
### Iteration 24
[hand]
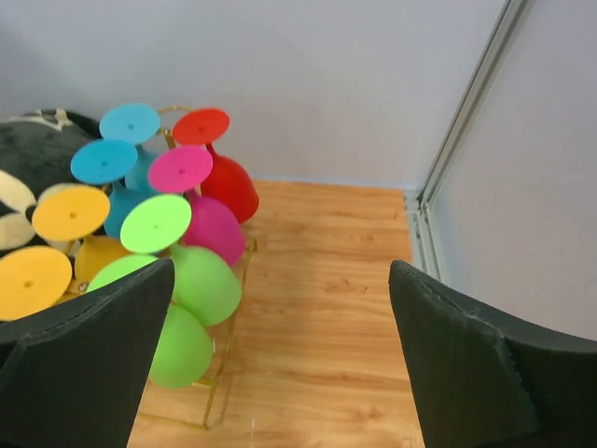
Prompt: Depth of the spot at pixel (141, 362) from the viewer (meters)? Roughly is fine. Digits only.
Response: 0.12


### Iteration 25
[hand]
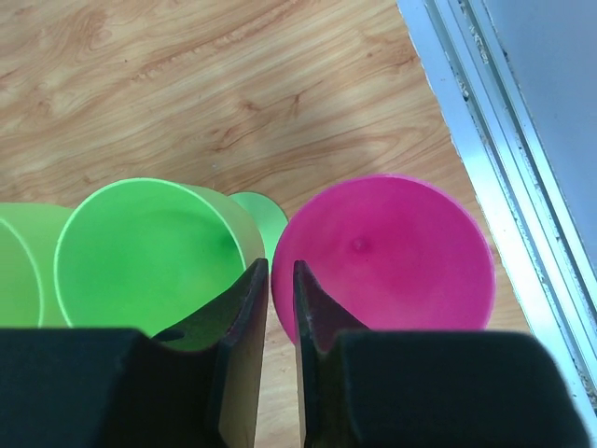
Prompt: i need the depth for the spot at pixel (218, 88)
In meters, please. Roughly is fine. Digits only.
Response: 0.30

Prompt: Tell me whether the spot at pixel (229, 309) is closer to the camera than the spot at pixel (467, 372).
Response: No.

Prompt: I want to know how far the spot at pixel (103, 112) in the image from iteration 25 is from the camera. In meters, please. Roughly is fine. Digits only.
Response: 0.32

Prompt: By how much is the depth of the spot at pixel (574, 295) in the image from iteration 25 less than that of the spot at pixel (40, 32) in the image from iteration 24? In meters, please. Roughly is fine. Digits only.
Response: 0.33

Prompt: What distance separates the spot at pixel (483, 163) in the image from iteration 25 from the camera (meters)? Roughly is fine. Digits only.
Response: 0.30

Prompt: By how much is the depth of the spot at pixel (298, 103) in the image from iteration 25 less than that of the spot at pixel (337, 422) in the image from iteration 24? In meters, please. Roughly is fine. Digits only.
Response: 0.27

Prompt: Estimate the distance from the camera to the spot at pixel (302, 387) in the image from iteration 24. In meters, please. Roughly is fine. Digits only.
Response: 0.60

